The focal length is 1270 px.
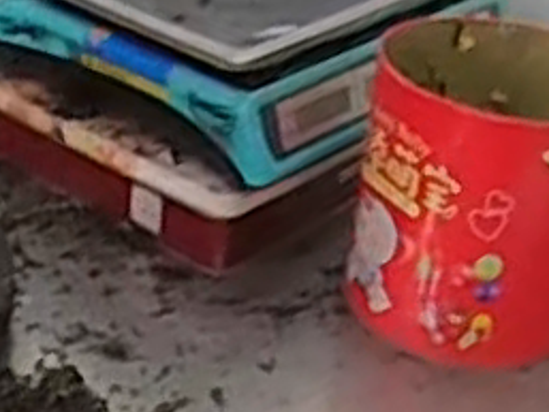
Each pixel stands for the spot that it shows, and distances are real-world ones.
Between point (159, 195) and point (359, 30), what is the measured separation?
19.0cm

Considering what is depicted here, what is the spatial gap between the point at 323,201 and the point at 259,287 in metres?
0.102

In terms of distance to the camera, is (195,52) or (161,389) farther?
(195,52)

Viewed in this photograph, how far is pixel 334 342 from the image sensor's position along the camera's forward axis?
2.855 feet

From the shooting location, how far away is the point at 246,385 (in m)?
0.822

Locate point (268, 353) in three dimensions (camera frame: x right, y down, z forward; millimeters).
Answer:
(-5, 98, 853)

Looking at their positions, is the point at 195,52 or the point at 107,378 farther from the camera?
the point at 195,52

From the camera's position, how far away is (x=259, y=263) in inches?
37.00

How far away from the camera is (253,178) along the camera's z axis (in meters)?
0.890

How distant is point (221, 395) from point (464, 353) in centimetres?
16.6

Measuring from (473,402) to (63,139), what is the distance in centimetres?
36.8

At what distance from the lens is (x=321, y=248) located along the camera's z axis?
959mm

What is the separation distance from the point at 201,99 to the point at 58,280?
165mm

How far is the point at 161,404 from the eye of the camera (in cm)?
79.1

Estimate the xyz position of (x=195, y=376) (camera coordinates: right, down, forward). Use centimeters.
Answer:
(-5.1, 11.0, 82.1)

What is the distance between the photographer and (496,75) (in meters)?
0.924

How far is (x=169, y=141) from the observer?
95.6cm

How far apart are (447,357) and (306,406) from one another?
0.351ft

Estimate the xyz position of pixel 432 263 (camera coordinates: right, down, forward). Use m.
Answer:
(0.101, 0.037, 0.831)

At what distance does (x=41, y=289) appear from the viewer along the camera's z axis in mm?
889
